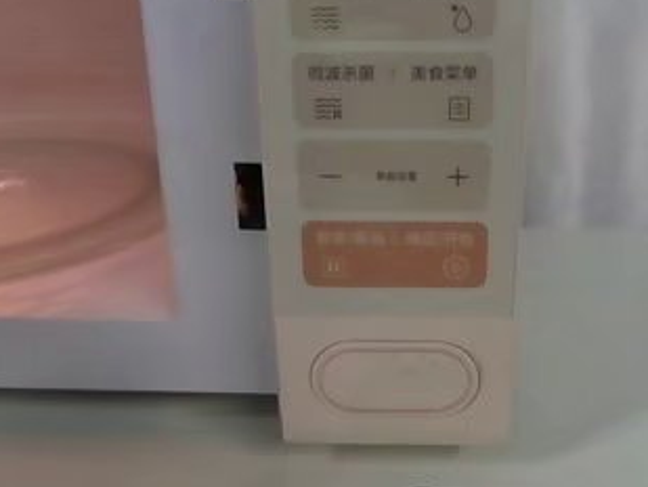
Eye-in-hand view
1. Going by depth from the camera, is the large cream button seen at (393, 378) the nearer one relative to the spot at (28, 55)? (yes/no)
Yes
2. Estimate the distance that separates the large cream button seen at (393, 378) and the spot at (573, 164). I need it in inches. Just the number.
12.7
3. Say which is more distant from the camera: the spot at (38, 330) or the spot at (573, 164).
spot at (573, 164)
